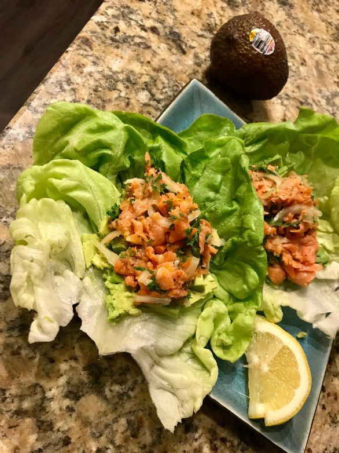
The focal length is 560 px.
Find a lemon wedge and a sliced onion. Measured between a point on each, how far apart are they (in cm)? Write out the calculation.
Lemon wedge: at (276, 373), depth ≈ 35.7 cm
Sliced onion: at (297, 210), depth ≈ 38.4 cm
Gap across the image ≈ 10.7 cm
Depth gap = 38.4 - 35.7 = 2.7 cm
Distance = sqrt(gap across the image^2 + depth gap^2) = sqrt(10.7^2 + 2.7^2) = 11.0 cm
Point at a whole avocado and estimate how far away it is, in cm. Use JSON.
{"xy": [249, 59], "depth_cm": 41.0}
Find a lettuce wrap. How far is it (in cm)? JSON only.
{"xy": [101, 297], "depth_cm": 32.8}
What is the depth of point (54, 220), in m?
0.320
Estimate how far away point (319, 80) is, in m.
0.517
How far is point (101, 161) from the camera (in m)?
0.344
